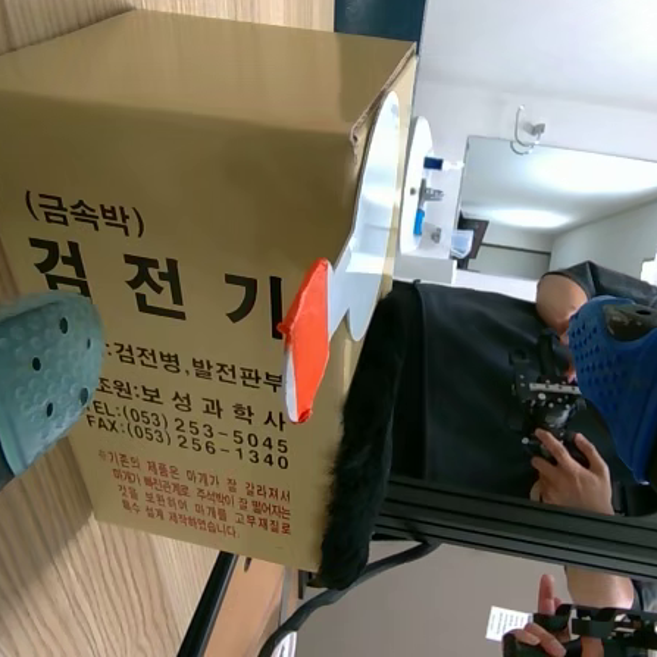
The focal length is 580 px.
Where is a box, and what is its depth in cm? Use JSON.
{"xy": [160, 246], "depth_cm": 14.8}
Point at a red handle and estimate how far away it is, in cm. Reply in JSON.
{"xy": [303, 341], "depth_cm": 9.6}
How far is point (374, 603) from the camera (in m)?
2.535
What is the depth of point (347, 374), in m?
0.166
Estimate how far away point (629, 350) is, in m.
0.092
